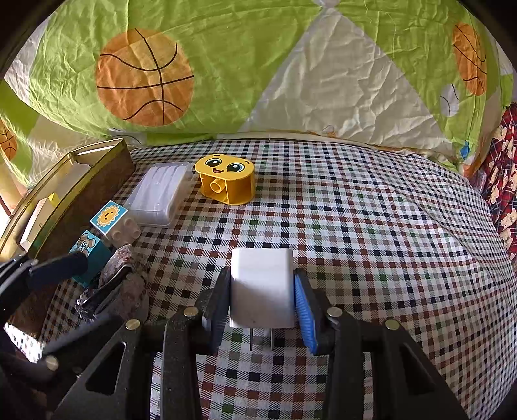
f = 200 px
What is the Euclidean distance between the green basketball-print quilt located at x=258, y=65 and the white plug adapter located at x=262, y=288?
0.232 m
What's the 3D distance the sun block located at x=111, y=220 to the checked cloth located at x=372, y=242?
0.228 m
Check whether the yellow smiley-face block located at x=226, y=183 measures more than 0.083 m from side to side.
No
Which of the yellow smiley-face block located at x=226, y=183 and the white plug adapter is at the greater distance from the camera?
The yellow smiley-face block
Do you think the green basketball-print quilt or the sun block located at x=111, y=220 is closer to the camera?
The sun block
